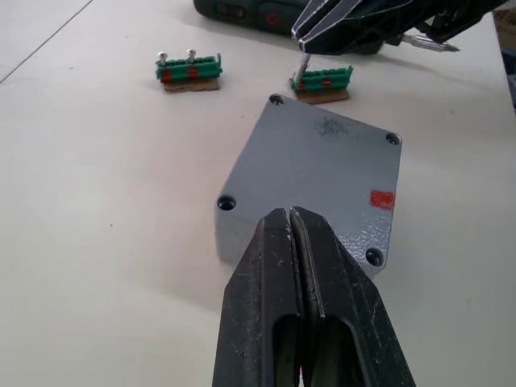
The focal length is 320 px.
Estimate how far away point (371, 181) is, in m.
0.146
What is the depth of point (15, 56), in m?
0.242
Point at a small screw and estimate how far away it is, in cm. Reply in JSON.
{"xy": [162, 56], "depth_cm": 22.2}
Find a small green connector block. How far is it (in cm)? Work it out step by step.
Pixel: (335, 78)
Endpoints: (290, 84), (350, 77)
Size in pixels = sqrt((350 - 290)**2 + (84 - 77)**2) = 60 px
True size ~ 4.8 cm
Distance from the camera = focal length * true size / size in pixels = 320 * 4.8 / 60 = 25.6 cm
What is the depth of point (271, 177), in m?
0.141
